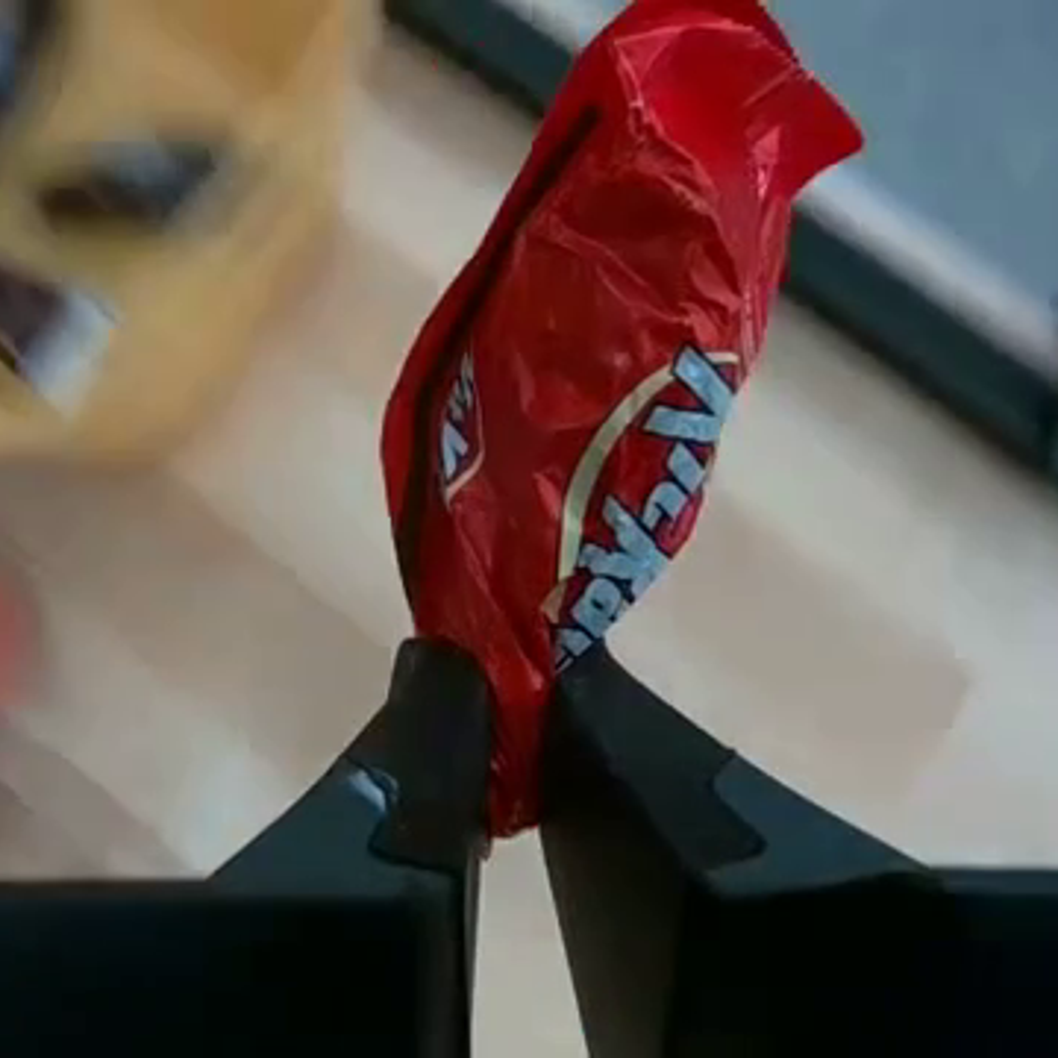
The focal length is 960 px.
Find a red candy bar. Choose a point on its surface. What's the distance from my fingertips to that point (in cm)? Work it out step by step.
Where the fingertips would meet: pixel (525, 689), depth ≈ 10.9 cm
Red candy bar: pixel (586, 351), depth ≈ 8.6 cm
Ahead = object depth − fingertip depth = 8.6 − 10.9 = -2.3 cm
Right of the fingertips ≈ 0.3 cm
Down from the fingertips ≈ -3.4 cm
Straight-line distance = √(ahead² + right² + down²) = √((-2.3)² + 0.3² + (-3.4)²) = 4.1 cm
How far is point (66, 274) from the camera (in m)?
0.256
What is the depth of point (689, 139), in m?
0.084
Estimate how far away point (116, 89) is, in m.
0.270
